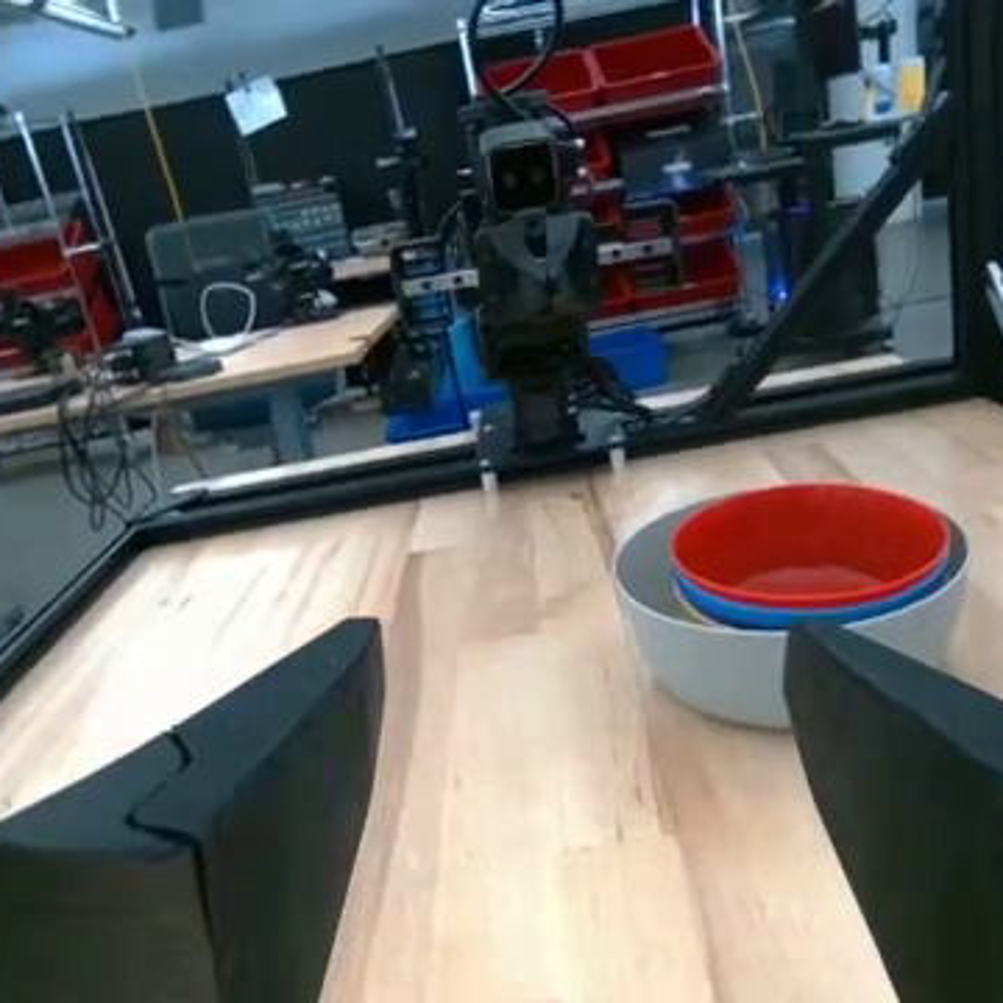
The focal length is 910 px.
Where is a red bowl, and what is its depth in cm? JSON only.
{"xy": [801, 544], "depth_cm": 45.4}
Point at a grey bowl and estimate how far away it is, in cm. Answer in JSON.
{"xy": [714, 667], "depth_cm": 37.7}
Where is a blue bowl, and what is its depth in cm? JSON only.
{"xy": [734, 614], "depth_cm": 37.0}
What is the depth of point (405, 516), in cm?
73.8
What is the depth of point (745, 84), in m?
4.113
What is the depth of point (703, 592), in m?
0.382
